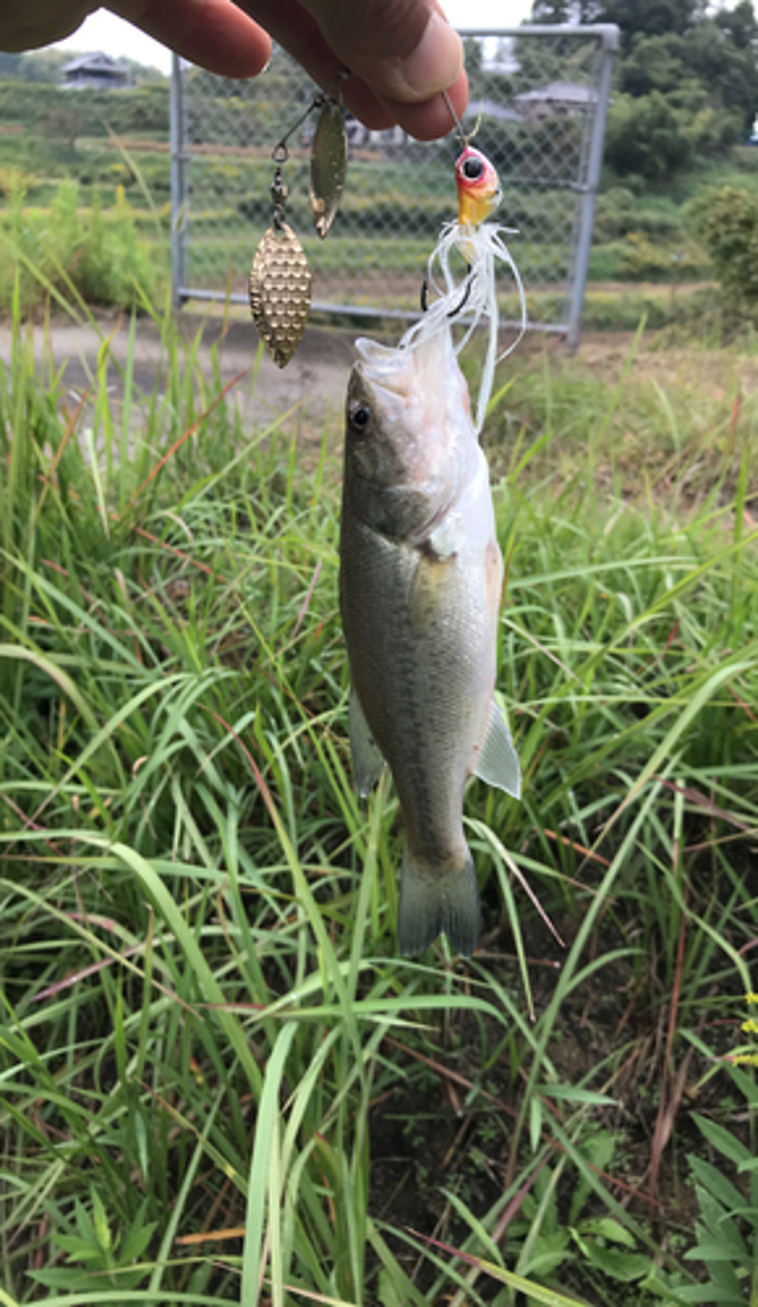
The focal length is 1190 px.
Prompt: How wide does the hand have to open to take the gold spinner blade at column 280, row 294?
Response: About 0.6in

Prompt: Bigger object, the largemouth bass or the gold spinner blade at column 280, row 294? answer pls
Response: The largemouth bass

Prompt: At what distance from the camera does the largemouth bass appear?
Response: About 11.8in

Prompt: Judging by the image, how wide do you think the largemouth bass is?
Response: About 1.5in

